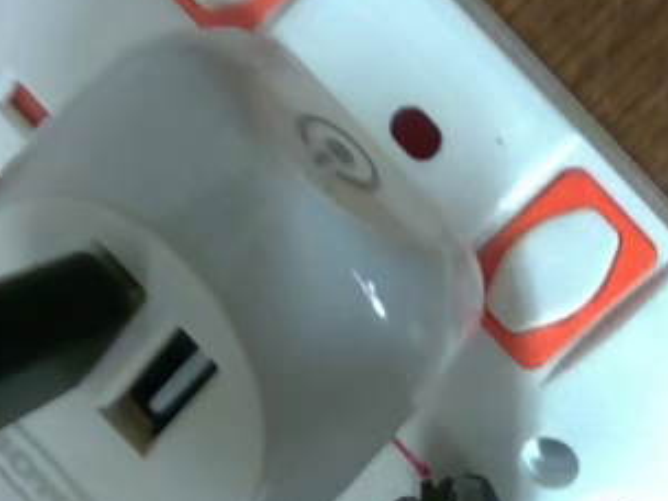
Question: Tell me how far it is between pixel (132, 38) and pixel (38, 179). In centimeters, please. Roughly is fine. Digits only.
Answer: 3

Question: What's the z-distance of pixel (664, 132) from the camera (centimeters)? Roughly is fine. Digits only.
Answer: 10

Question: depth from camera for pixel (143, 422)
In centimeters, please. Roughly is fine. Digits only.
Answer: 7

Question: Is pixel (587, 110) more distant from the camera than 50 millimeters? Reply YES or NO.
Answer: YES

